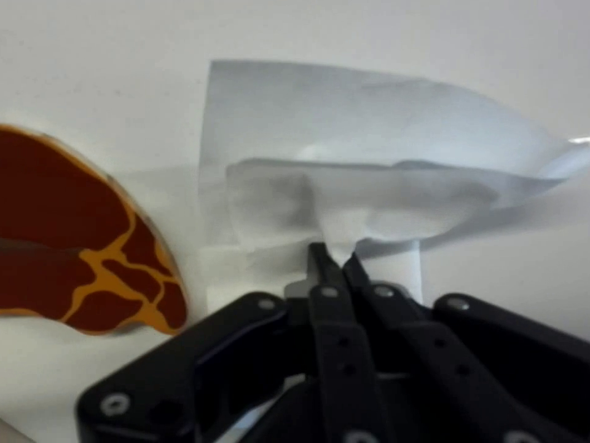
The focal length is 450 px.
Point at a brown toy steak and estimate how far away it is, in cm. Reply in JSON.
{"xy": [61, 257], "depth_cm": 15.2}
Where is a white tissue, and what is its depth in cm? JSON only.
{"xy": [354, 155], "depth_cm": 15.9}
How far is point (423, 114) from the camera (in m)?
0.160
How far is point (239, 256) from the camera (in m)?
0.169
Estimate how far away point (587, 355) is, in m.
0.100
